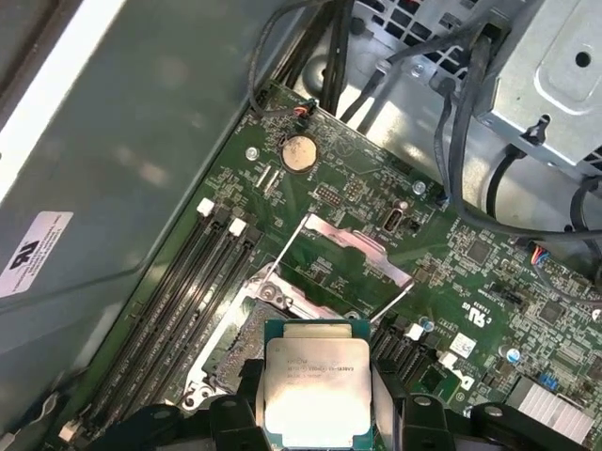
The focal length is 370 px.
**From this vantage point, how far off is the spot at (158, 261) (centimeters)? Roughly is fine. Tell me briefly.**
In this image, the depth of the spot at (158, 261) is roughly 22 centimeters.

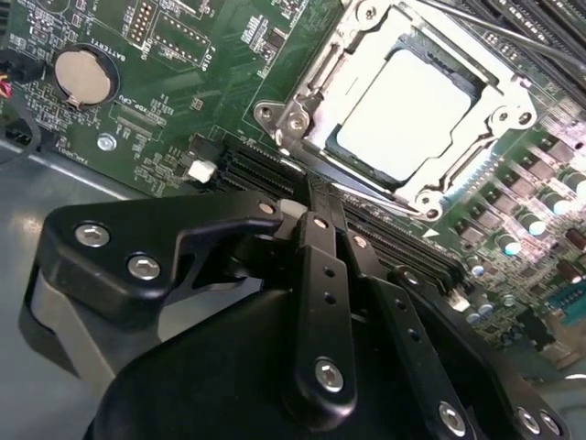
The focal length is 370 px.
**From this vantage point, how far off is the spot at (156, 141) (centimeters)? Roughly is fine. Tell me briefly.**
In this image, the depth of the spot at (156, 141) is roughly 16 centimeters.

